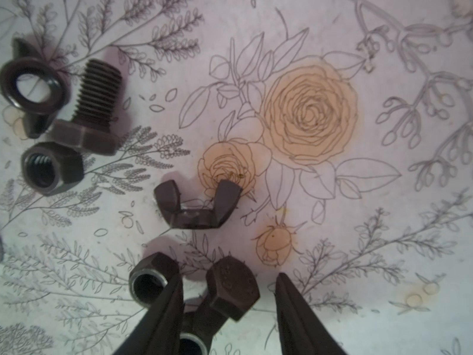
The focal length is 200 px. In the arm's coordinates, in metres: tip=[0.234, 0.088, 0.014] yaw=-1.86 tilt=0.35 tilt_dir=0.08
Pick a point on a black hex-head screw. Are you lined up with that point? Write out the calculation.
Black hex-head screw: pixel (85, 133)
Going straight down, the gripper lands at: (227, 286)
Offset right in the picture ≈ -0.051 m
Offset up in the picture ≈ 0.066 m
Picture right, in the arm's axes = (cos(yaw), sin(yaw)) = (cos(-1.86), sin(-1.86)) = (-0.285, -0.958)
Picture up, in the arm's axes = (-sin(yaw), cos(yaw)) = (0.958, -0.285)
Move = offset right × picture right + offset up × picture up = -0.051 × (-0.285, -0.958) + 0.066 × (0.958, -0.285) = (0.078, 0.030) m
Goal = tip + move = (0.234, 0.088) + (0.078, 0.030) = (0.312, 0.118) m
Length of the move = √(0.078² + 0.030²) = 0.084 m
Lined up (within 0.02 m)? 0.084 ≥ 0.02, so no
